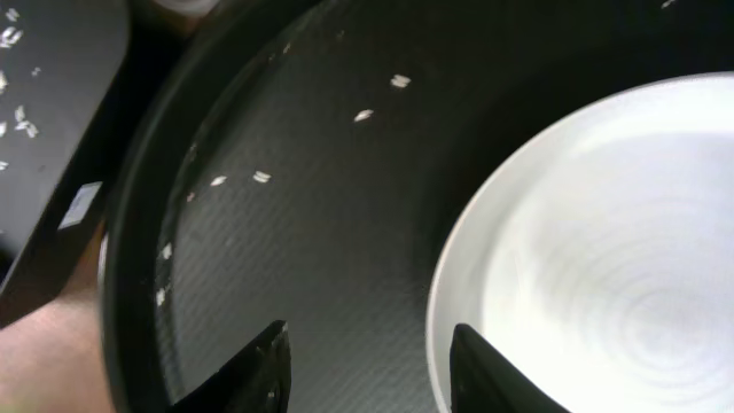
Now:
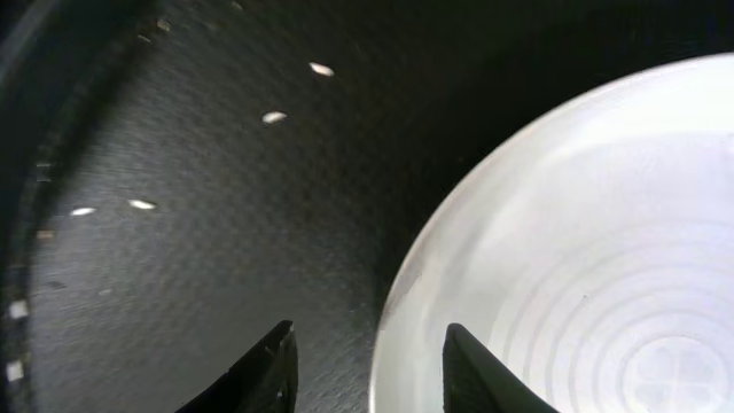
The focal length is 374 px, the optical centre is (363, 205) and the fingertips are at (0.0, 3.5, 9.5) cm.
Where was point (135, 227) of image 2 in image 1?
[255, 194]
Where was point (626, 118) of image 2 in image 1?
[621, 125]
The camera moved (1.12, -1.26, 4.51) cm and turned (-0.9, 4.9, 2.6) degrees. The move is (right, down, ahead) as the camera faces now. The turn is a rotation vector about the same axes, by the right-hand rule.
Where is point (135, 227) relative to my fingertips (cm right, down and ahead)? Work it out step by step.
Same point in image 1: (255, 194)
Lens distortion: small
With the camera's turn undone = (255, 194) rotated by (0.9, -4.9, -2.6) degrees = (219, 194)
Disparity in x = 219 - 135 = 84 px
Pixels from centre = 219 - 363 = -144 px
Depth = (focal length × move right - pixels from centre × move ahead) / disparity = (374 × 1.12 - (-144) × 4.51) / 84 = (418.88 - (-649.44)) / 84 = 1068.32 / 84 = 12.7 cm
Right of the camera = (x - centre x) × depth / focal length = (135 - 363) × 12.7 / 374 = -7.7 cm
Down from the camera = (y - centre y) × depth / focal length = (227 - 205) × 12.7 / 374 = 0.7 cm
From the fingertips = (right, down, depth) - fingertips = (-7.7, 0.7, 12.7) - (0.0, 3.5, 9.5) = (-7.7, -2.8, 3.2) cm
Would closing now pinch that exact spot? no
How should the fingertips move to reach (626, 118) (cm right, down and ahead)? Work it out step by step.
Same point in image 1: (621, 125)
Lens distortion: small
With the camera's turn undone = (621, 125) rotated by (0.9, -4.9, -2.6) degrees = (573, 113)
Disparity in x = 573 - 626 = -53 px
Pixels from centre = 573 - 363 = 210 px
Depth = (focal length × move right - pixels from centre × move ahead) / disparity = (374 × 1.12 - 210 × 4.51) / (-53) = (418.88 - 947.1) / (-53) = -528.22 / (-53) = 10.0 cm
Right of the camera = (x - centre x) × depth / focal length = (626 - 363) × 10.0 / 374 = 7.0 cm
Down from the camera = (y - centre y) × depth / focal length = (118 - 205) × 10.0 / 374 = -2.3 cm
From the fingertips = (right, down, depth) - fingertips = (7.0, -2.3, 10.0) - (0.0, 3.5, 9.5) = (7.0, -5.8, 0.5) cm
Would closing now pinch that exact spot? no
